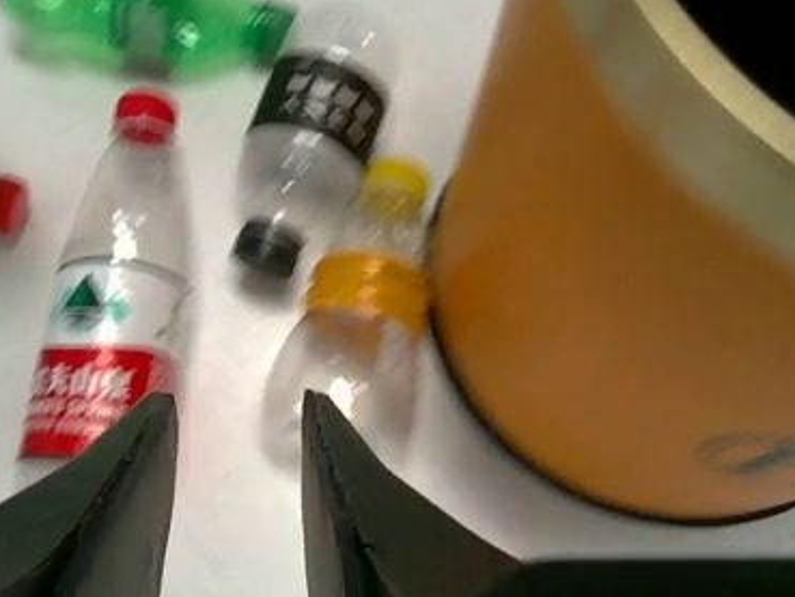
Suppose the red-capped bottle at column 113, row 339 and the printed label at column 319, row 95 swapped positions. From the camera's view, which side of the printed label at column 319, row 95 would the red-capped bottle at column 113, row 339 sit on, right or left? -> right
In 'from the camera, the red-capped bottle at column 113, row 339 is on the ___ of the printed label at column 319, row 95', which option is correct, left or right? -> left
